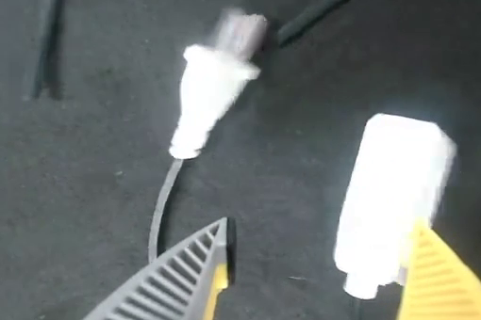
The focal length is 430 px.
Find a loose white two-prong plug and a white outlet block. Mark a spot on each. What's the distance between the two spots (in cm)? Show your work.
Loose white two-prong plug: pixel (209, 97), depth ≈ 14.6 cm
White outlet block: pixel (391, 194), depth ≈ 13.5 cm
Offset in the image plane ≈ 6.7 cm
Depth offset = 14.6 - 13.5 = 1.1 cm
Total distance = sqrt(offset in the image plane^2 + depth offset^2) = sqrt(6.7^2 + 1.1^2) = 6.8 cm
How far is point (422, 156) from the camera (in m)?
0.13
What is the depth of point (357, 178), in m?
0.15
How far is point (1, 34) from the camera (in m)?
0.16
